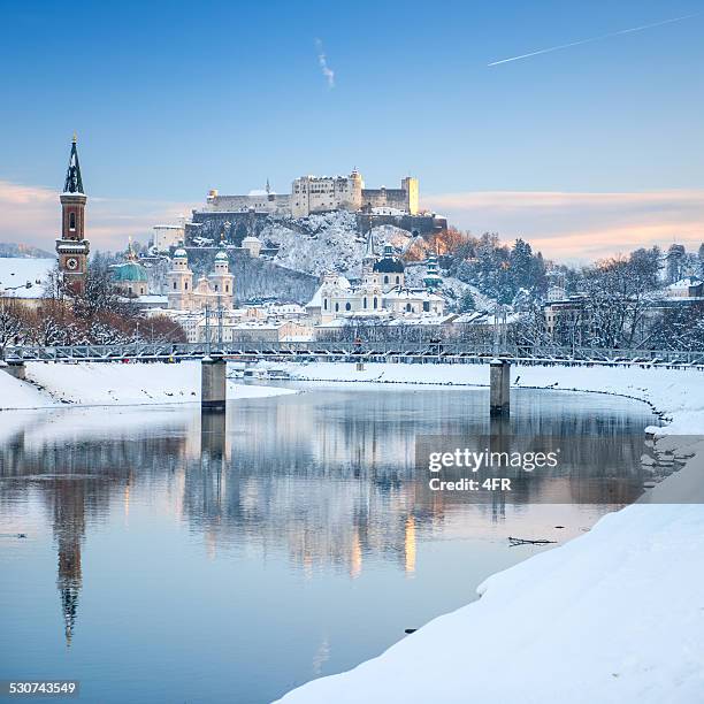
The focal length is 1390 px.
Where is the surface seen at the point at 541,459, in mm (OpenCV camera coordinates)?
(6643, 3776, 48781)

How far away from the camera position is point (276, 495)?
3909cm

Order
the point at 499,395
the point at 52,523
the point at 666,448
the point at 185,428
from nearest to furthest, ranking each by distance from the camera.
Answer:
the point at 52,523, the point at 666,448, the point at 185,428, the point at 499,395

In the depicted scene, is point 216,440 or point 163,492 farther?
point 216,440

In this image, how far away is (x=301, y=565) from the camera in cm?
2809

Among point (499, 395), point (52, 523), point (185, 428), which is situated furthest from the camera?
point (499, 395)

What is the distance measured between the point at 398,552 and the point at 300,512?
22.9 feet

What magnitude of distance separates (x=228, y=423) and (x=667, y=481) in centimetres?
3290

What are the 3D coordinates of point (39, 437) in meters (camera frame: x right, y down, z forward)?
(-12.48, 3.42, 55.53)

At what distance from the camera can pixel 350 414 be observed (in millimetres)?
72938

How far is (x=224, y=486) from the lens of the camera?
41.4 meters

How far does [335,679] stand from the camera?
60.4 feet

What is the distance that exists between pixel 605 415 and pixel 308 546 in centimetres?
4136

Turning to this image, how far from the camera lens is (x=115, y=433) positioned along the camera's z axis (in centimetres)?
5862

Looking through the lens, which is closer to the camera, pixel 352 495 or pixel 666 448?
pixel 352 495

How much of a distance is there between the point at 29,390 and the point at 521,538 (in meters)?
50.7

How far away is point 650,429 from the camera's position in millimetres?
58031

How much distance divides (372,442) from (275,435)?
5.36m

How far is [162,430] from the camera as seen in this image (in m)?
60.8

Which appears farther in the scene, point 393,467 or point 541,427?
point 541,427

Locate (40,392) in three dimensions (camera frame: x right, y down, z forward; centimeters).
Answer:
(-1726, 226, 7706)

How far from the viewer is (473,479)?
43.8m

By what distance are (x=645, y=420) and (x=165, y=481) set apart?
3000cm
